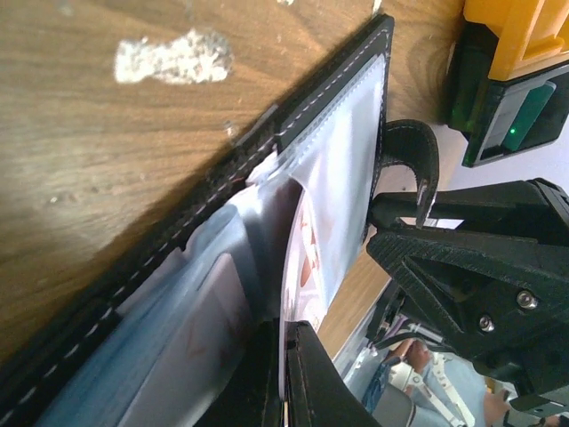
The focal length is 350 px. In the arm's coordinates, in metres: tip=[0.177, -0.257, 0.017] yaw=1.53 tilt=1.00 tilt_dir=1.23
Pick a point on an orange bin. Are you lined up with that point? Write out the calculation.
Orange bin: at (530, 28)
Spot straight below the gripper: (251, 322)
Offset right in the image ≈ 0.149 m
Offset up in the image ≈ 0.053 m
Image right, in the arm's axes = (cos(yaw), sin(yaw)) = (cos(1.53), sin(1.53)) = (0.041, 0.999)
Image up, in the arm's axes = (-sin(yaw), cos(yaw)) = (-0.999, 0.041)
Move = offset right × image right + offset up × image up = 0.149 × (0.041, 0.999) + 0.053 × (-0.999, 0.041) = (-0.047, 0.151) m
Goal = tip + move = (0.177, -0.257) + (-0.047, 0.151) = (0.130, -0.106) m
Distance to move = √((-0.047)² + 0.151²) = 0.158 m
Lined up (within 0.02 m)? 0.158 ≥ 0.02, so no
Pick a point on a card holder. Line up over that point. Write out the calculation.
Card holder: at (38, 373)
Spot straight below the gripper: (251, 322)
Offset right in the image ≈ -0.043 m
Offset up in the image ≈ 0.043 m (measured in the arm's xy plane; from this camera angle, the point appears below the landing spot)
Image right, in the arm's axes = (cos(yaw), sin(yaw)) = (cos(1.53), sin(1.53)) = (0.041, 0.999)
Image up, in the arm's axes = (-sin(yaw), cos(yaw)) = (-0.999, 0.041)
Move = offset right × image right + offset up × image up = -0.043 × (0.041, 0.999) + 0.043 × (-0.999, 0.041) = (-0.045, -0.041) m
Goal = tip + move = (0.177, -0.257) + (-0.045, -0.041) = (0.132, -0.298) m
Distance to move = √((-0.045)² + (-0.041)²) = 0.061 m
Lined up already (within 0.02 m)? 0.061 ≥ 0.02, so no
